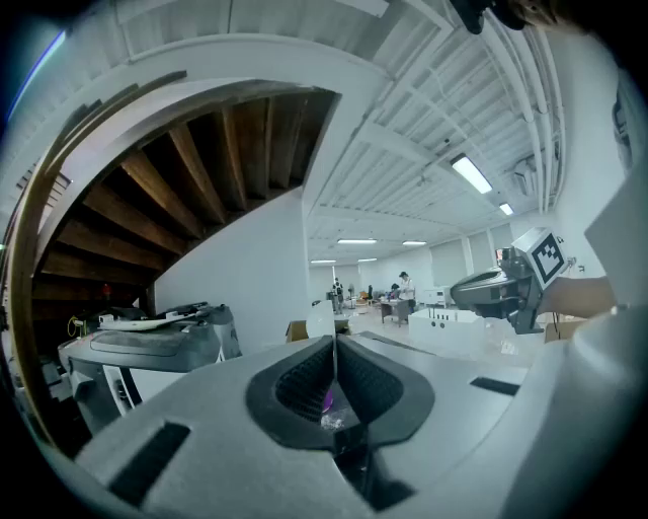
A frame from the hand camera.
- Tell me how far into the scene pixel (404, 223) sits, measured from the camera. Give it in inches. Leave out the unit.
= 141.8
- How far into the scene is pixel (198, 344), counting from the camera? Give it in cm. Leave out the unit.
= 40.8
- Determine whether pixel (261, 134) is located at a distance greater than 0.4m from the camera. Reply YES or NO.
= YES
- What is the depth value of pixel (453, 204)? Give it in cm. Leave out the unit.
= 262.1
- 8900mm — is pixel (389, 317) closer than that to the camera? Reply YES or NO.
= YES
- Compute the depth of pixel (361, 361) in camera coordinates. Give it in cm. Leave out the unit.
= 7.6
